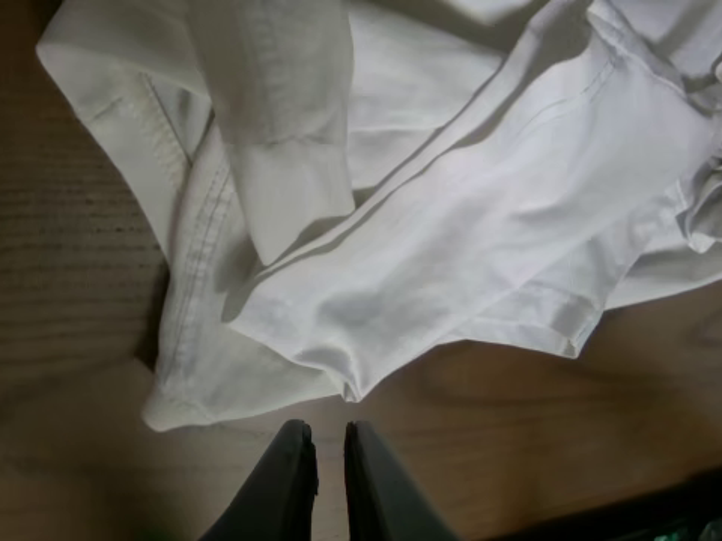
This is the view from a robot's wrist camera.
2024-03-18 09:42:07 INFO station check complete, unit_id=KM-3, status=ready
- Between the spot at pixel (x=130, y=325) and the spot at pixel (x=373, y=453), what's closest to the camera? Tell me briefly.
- Should be the spot at pixel (x=373, y=453).
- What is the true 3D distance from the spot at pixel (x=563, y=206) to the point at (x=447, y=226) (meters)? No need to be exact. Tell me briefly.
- Close to 0.05 m.
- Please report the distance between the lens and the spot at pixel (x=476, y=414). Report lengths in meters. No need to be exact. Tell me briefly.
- Approximately 0.27 m.
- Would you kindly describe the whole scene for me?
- Some white fabric with visible stitched seams lies folded and rumpled on a brown surface with wood grain. Two dark gripper fingers reach in from the bottom edge, and the lighting is rather dim.
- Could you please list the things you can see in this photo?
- I can see crumpled white fabric, a brown wooden surface and two dark gripper fingers.
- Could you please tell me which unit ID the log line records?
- The unit ID is KM-3.
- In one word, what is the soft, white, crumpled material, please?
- Fabric
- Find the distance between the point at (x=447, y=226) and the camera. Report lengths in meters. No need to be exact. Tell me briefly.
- It's about 0.18 m away.
